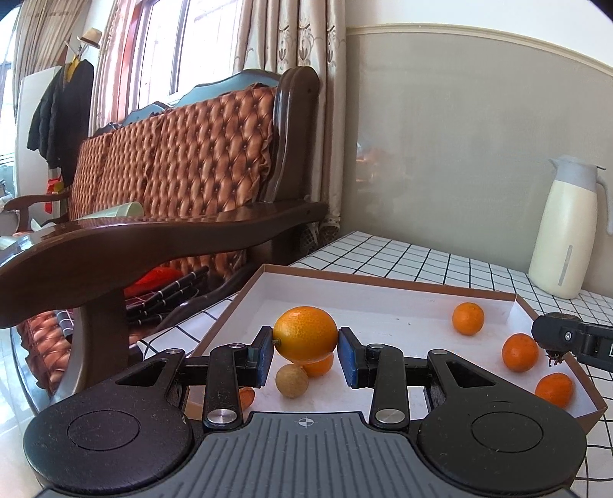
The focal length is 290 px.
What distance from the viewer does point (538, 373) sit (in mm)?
212

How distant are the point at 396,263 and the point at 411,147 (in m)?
0.301

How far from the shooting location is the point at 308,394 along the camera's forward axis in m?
0.211

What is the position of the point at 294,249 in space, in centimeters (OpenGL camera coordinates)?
(-2.9, 3.6, -65.6)

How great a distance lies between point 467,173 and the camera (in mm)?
549

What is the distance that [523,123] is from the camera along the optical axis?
439 mm

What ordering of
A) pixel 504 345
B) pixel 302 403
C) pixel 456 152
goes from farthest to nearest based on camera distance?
pixel 456 152 > pixel 504 345 > pixel 302 403

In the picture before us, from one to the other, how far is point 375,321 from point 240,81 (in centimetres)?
69.2

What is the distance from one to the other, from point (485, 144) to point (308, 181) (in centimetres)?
43.8

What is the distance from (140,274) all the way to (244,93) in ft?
1.730

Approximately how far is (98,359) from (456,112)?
79.7cm

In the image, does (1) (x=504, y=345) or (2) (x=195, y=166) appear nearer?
(1) (x=504, y=345)

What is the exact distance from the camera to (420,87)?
0.539 m

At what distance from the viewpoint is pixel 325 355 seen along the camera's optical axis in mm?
141

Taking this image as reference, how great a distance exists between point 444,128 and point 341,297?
1.614 feet

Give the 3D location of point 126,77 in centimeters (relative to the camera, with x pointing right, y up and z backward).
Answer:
(-114.0, 118.2, -125.0)

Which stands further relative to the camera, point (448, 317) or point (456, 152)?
point (456, 152)

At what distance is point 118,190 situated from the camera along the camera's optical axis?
90.5 cm

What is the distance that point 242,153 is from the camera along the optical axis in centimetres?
59.3

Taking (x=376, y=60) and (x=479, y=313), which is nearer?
(x=479, y=313)

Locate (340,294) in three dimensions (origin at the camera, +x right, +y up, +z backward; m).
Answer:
(0.039, -0.035, -0.328)

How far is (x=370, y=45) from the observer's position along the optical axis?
0.557m

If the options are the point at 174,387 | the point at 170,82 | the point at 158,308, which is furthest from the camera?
the point at 170,82
